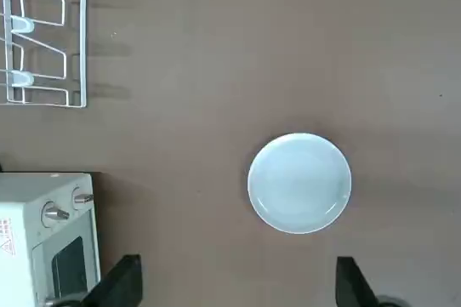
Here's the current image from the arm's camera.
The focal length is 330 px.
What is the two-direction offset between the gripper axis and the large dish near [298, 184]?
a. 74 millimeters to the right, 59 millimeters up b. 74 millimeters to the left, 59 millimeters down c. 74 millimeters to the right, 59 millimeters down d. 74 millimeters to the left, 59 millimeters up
c.
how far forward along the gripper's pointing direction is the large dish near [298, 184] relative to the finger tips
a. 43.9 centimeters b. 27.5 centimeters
a.
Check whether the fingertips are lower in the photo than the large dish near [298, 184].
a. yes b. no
a.
